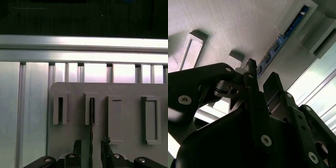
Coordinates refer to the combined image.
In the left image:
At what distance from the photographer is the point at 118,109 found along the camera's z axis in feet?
0.56

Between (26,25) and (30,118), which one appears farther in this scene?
(26,25)

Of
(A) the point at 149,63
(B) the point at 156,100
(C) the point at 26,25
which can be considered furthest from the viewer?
(C) the point at 26,25

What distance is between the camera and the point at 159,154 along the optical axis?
17.9 cm

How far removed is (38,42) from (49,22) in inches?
36.60

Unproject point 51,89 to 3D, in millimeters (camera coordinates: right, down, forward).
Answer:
(-42, 7, 179)

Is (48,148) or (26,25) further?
(26,25)

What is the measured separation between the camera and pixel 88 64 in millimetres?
189

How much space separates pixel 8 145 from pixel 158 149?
0.641ft

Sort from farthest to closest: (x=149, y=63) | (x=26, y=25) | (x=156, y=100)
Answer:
(x=26, y=25)
(x=149, y=63)
(x=156, y=100)

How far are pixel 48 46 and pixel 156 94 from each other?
6.25 inches

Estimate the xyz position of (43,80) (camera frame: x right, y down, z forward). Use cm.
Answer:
(-5.4, -0.4, 18.5)

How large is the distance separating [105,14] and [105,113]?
1034 millimetres

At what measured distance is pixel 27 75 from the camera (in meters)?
0.18

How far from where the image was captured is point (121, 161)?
10.5cm

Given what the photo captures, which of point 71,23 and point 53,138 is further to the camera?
point 71,23

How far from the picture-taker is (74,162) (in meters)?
0.11

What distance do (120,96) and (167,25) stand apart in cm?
116.4

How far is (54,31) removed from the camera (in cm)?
100.6

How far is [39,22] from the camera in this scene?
100.6 centimetres

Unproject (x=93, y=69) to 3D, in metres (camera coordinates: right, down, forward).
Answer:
(0.012, -0.020, 0.189)

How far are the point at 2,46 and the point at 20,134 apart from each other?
121mm

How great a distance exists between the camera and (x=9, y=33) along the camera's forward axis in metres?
1.00
